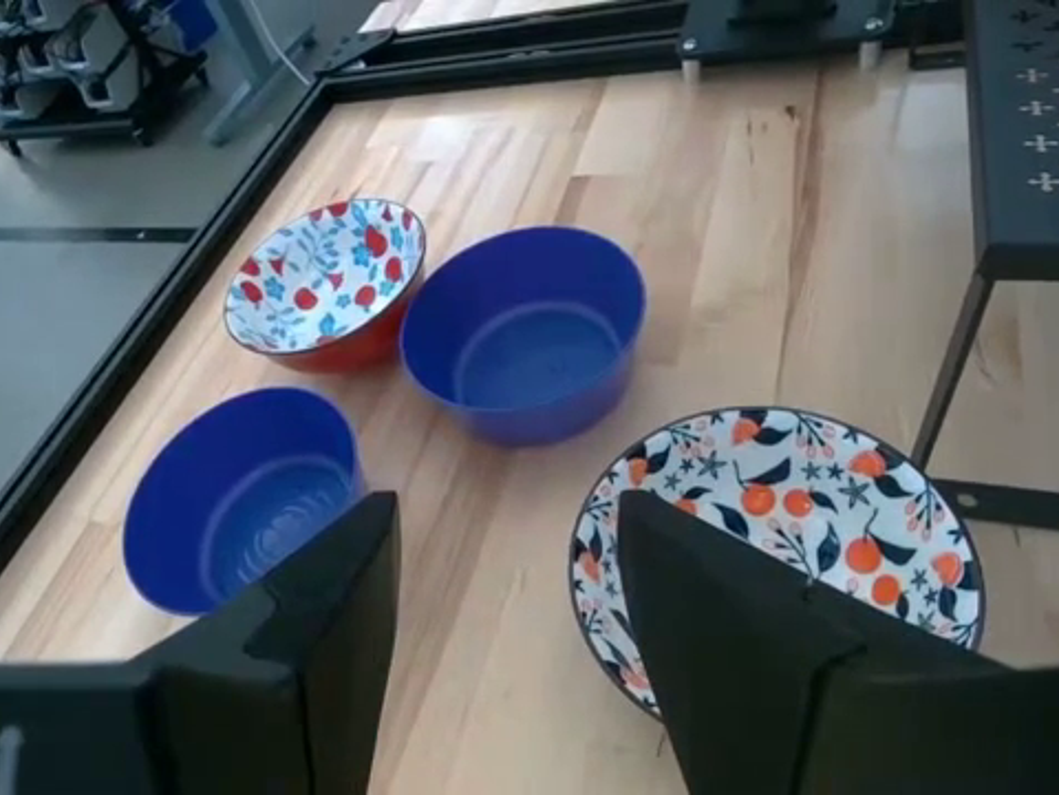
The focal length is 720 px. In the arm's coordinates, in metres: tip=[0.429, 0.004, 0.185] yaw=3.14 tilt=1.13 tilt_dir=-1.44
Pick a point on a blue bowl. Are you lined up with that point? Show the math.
Blue bowl: at (523, 321)
Spot straight below the gripper: below the picture
Gap right in the picture ~ -0.013 m
Gap up in the picture ~ 0.246 m
Picture right, in the arm's axes = (cos(yaw), sin(yaw)) = (cos(3.14), sin(3.14)) = (-1.000, 0.002)
Picture up, in the arm's axes = (-sin(yaw), cos(yaw)) = (-0.002, -1.000)
Move = gap right * picture right + gap up * picture up = -0.013 * (-1.000, 0.002) + 0.246 * (-0.002, -1.000) = (0.013, -0.246) m
Target = tip + move = (0.429, 0.004) + (0.013, -0.246) = (0.442, -0.242) m
Distance to move = sqrt(0.013**2 + (-0.246)**2) = 0.246 m
Lined up (within 0.02 m)? 0.246 >= 0.02, so no
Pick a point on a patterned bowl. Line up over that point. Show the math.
Patterned bowl: at (323, 288)
Spot straight below the gripper: below the picture
Gap right in the picture ~ -0.132 m
Gap up in the picture ~ 0.297 m
Picture right, in the arm's axes = (cos(yaw), sin(yaw)) = (cos(3.14), sin(3.14)) = (-1.000, 0.002)
Picture up, in the arm's axes = (-sin(yaw), cos(yaw)) = (-0.002, -1.000)
Move = gap right * picture right + gap up * picture up = -0.132 * (-1.000, 0.002) + 0.297 * (-0.002, -1.000) = (0.131, -0.297) m
Target = tip + move = (0.429, 0.004) + (0.131, -0.297) = (0.560, -0.293) m
Distance to move = sqrt(0.131**2 + (-0.297)**2) = 0.325 m
Already lined up (within 0.02 m)? 0.325 >= 0.02, so no
